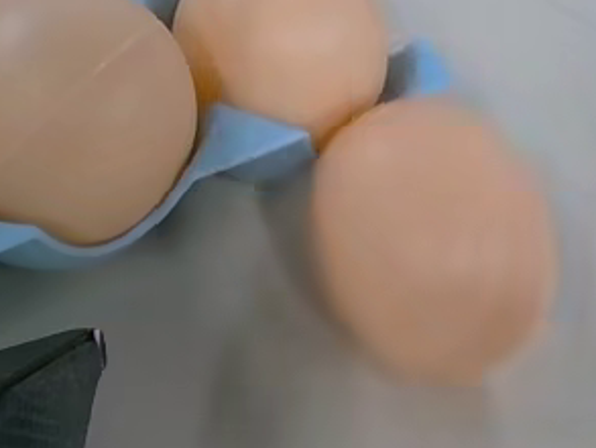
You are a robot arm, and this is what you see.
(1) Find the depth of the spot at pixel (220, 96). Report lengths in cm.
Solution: Looks like 15.2 cm.
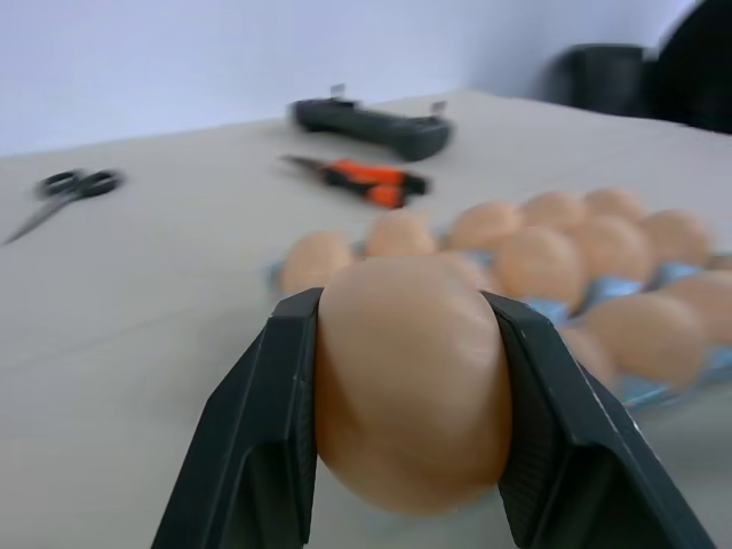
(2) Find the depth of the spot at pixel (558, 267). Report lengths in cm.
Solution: Looks like 20.2 cm.
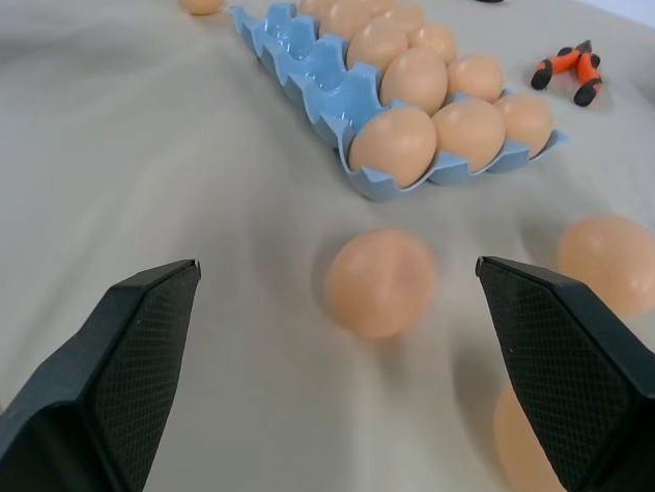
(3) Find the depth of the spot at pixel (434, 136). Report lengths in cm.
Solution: Looks like 20.5 cm.
